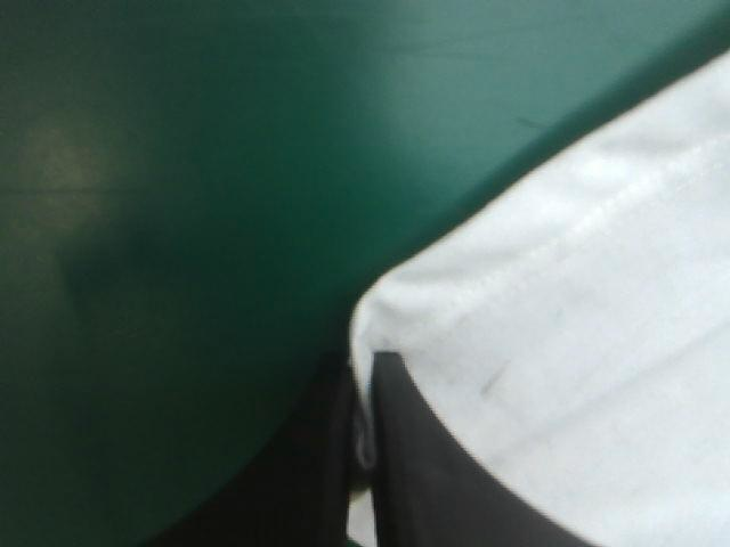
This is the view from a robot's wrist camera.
Operator: How far back from the lens is the hem near (x=502, y=283)? No need to be exact.
Robot: 113 mm
Operator: Which lies at the greater depth: pixel (x=487, y=504) or pixel (x=626, y=333)?
Robot: Pixel (x=626, y=333)
Operator: in the picture how much farther away pixel (x=71, y=494) is than pixel (x=346, y=393)
No need to be exact.
Robot: 28 mm
Operator: Quick one: depth of pixel (x=489, y=522)? No need to be exact.
Robot: 62 mm
Operator: More than 50 mm between the camera and pixel (x=405, y=343)?
Robot: Yep
Operator: i need the depth for pixel (x=375, y=86)
No need to be exact.
Robot: 95 mm
